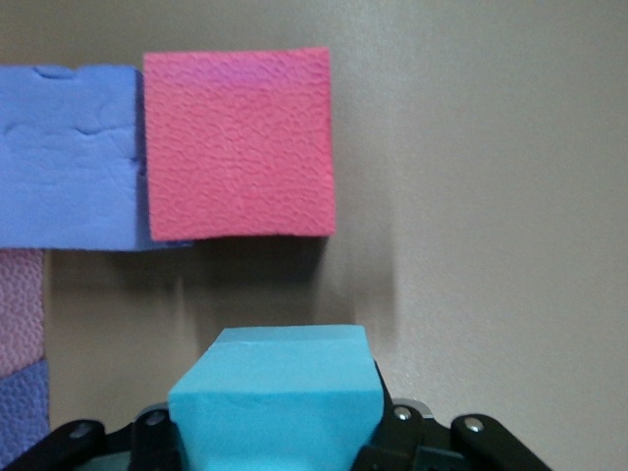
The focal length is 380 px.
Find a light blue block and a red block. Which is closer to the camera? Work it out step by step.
Light blue block: at (276, 397), depth ≈ 10.0 cm
Red block: at (238, 122), depth ≈ 12.6 cm
Compare the depths: 10.0 < 12.6
Answer: light blue block
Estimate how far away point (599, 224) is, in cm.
17.7
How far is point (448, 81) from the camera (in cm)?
17.7
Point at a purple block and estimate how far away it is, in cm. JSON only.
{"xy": [25, 426], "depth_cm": 17.5}
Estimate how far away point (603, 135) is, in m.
0.176
